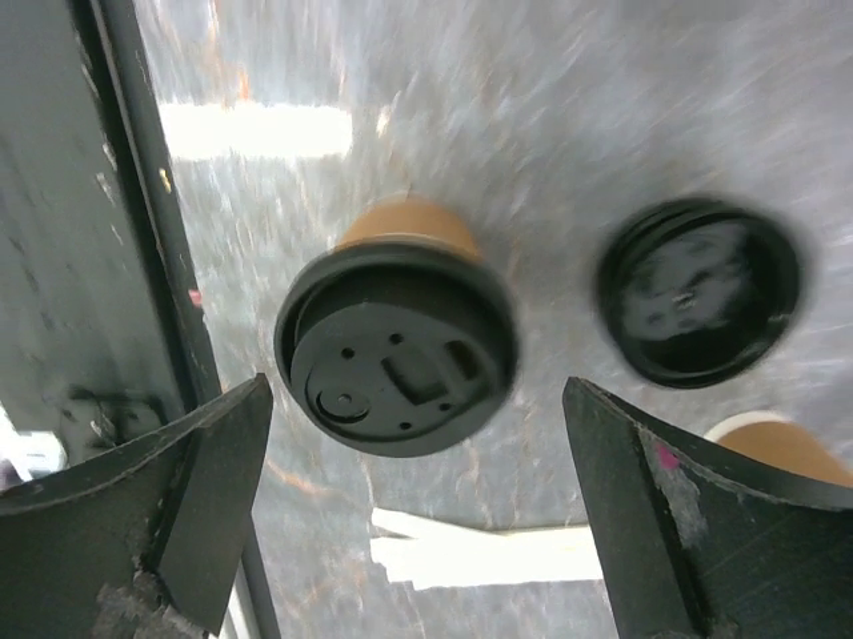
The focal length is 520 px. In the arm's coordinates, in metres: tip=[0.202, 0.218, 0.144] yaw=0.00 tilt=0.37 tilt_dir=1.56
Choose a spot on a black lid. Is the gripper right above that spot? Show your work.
Black lid: pixel (700, 278)
Spot straight below the gripper: (417, 351)
Error right in the image ~ 0.134 m
Error up in the image ~ -0.011 m (as if seen from straight overhead; perspective puts the point's pixel above the landing spot)
Image right, in the arm's axes = (cos(yaw), sin(yaw)) = (cos(0.00), sin(0.00)) = (1.000, 0.000)
Image up, in the arm's axes = (-sin(yaw), cos(yaw)) = (0.000, 1.000)
Move = error right * image right + error up * image up = 0.134 * (1.000, 0.000) + (-0.011) * (0.000, 1.000) = (0.134, -0.011) m
New position = tip + move = (0.202, 0.218) + (0.134, -0.011) = (0.336, 0.207) m
Length of the move = sqrt(0.134**2 + (-0.011)**2) = 0.134 m
Lined up (within 0.02 m)? 0.134 >= 0.02, so no
